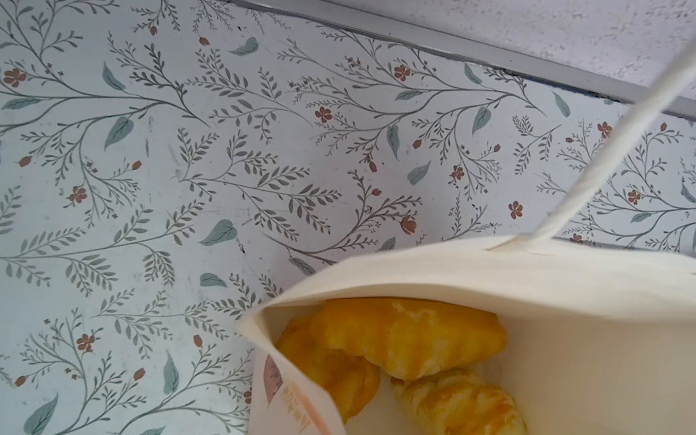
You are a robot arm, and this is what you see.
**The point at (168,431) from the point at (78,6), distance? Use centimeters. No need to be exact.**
35 cm

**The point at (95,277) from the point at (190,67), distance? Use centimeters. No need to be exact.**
19 cm

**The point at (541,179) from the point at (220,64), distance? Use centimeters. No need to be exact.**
34 cm

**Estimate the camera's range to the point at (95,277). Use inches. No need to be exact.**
13 in

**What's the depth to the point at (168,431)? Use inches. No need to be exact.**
12 in

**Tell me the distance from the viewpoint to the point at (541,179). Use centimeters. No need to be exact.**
41 cm

